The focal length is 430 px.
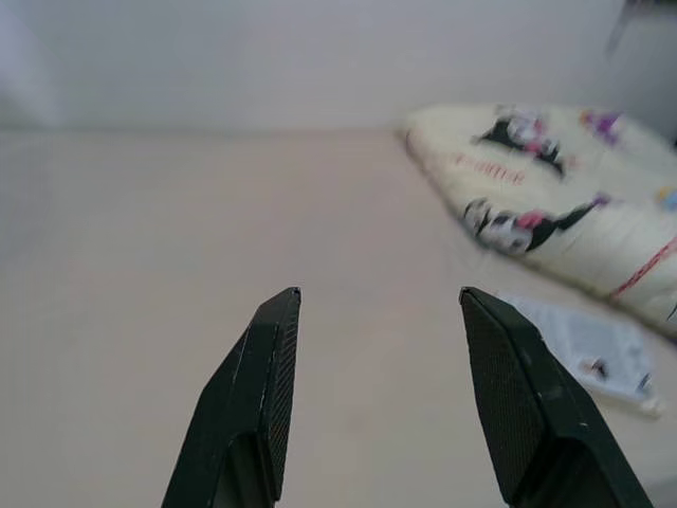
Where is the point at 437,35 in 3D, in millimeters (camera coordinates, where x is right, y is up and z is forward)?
(208, 458, 909)

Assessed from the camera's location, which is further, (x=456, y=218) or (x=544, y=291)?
(x=456, y=218)

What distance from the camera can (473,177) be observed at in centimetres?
77.1

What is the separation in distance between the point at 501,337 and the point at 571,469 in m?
0.03

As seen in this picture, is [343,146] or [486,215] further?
[343,146]

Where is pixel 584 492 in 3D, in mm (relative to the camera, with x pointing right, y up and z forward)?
(37, -37, 64)

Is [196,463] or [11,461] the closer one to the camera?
[196,463]

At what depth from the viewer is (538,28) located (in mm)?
945

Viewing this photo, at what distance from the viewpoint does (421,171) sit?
0.88 metres

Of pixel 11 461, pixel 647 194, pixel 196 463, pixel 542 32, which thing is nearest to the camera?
pixel 196 463

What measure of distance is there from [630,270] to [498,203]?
0.694 feet

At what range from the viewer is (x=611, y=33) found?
987 mm

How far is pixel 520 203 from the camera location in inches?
27.94

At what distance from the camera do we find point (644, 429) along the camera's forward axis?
47.4 centimetres

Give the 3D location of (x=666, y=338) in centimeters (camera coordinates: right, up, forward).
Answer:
(44.6, -12.3, 57.6)

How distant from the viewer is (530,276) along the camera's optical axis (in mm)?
652

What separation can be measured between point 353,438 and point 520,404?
15.62 inches

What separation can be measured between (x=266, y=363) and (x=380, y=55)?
946 mm

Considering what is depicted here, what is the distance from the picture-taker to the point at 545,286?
0.64 metres

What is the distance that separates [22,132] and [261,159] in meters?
0.50

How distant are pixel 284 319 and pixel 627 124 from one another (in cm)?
118.7

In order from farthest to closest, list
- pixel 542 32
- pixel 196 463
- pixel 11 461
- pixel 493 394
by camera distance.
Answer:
pixel 542 32
pixel 11 461
pixel 493 394
pixel 196 463

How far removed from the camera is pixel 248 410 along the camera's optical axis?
0.228 ft
